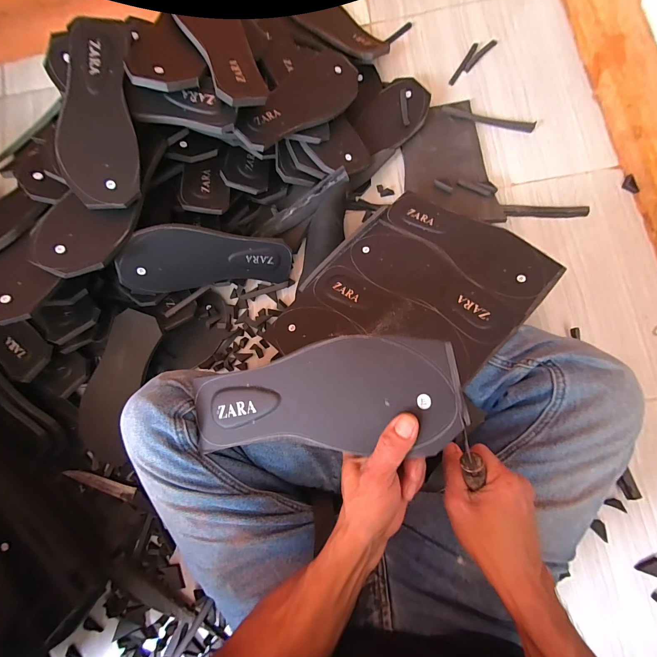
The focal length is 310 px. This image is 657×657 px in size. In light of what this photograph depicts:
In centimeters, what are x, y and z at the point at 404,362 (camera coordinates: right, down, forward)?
(6.2, 2.9, 25.9)

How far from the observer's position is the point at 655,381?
512 millimetres

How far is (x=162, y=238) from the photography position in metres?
0.44

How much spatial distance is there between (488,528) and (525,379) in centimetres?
18.5

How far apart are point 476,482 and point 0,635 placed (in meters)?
0.57

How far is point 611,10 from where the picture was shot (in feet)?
1.94

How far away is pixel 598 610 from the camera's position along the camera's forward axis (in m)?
0.45

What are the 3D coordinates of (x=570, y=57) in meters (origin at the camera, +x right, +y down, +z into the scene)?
(0.448, -0.501, 0.619)

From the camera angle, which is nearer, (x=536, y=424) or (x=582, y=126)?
(x=536, y=424)

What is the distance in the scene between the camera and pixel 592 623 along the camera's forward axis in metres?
0.44

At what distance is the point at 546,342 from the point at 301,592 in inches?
14.91

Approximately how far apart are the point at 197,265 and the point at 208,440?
11.38 inches

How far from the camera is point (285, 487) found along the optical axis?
371mm

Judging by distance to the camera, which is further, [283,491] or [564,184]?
[564,184]

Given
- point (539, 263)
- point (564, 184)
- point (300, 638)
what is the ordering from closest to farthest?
point (300, 638) < point (539, 263) < point (564, 184)

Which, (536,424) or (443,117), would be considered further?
(443,117)

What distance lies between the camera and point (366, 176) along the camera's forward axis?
56.5cm

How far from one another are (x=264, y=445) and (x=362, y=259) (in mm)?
307

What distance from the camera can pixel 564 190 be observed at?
572mm

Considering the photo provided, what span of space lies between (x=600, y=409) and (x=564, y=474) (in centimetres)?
7.7

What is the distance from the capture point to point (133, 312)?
461 mm

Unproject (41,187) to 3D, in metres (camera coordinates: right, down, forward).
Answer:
(-0.402, -0.196, 0.428)

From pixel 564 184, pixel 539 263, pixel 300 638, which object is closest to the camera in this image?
pixel 300 638
